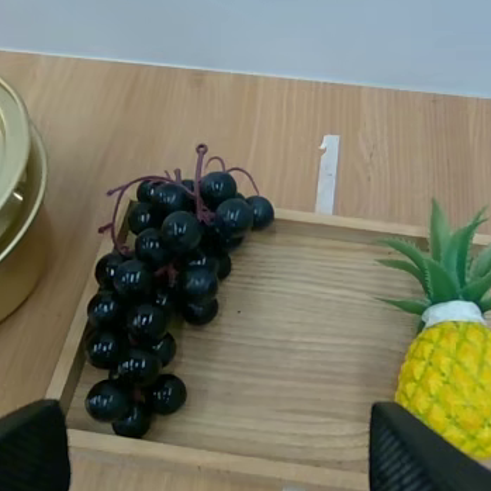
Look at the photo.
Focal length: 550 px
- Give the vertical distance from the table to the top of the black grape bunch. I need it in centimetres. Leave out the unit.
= 6.9
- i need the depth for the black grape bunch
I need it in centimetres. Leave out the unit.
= 27.8
